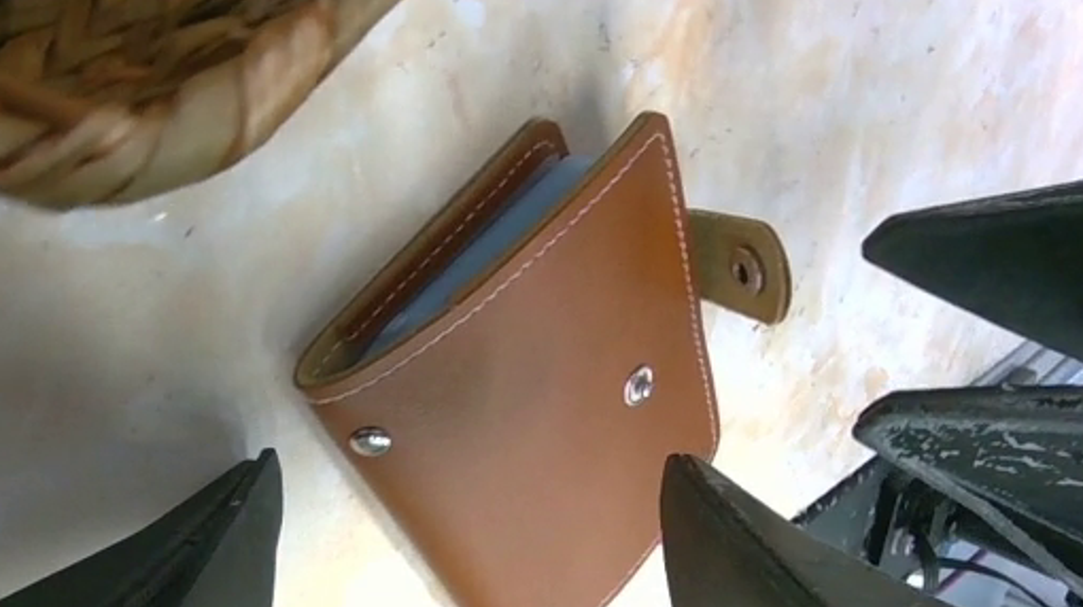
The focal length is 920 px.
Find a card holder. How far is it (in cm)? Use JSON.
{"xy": [510, 402], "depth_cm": 16.6}
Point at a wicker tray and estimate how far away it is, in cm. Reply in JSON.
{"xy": [49, 20], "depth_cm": 9.3}
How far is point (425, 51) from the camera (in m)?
0.147
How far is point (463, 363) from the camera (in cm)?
15.4
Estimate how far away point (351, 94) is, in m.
0.139
